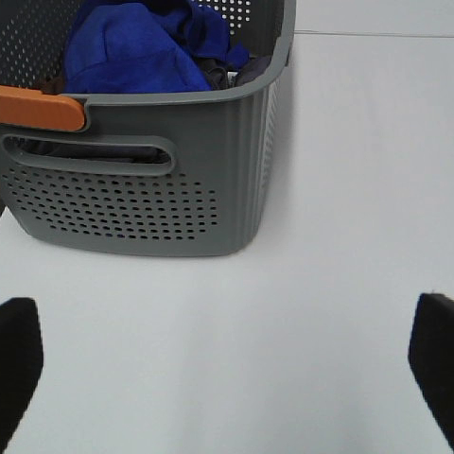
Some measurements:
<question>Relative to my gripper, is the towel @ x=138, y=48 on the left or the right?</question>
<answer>Left</answer>
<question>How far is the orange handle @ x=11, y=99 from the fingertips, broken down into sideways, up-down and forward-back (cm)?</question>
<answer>12.7 cm to the left, 3.2 cm up, 18.9 cm forward</answer>
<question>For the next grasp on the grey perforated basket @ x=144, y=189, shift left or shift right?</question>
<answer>Left</answer>
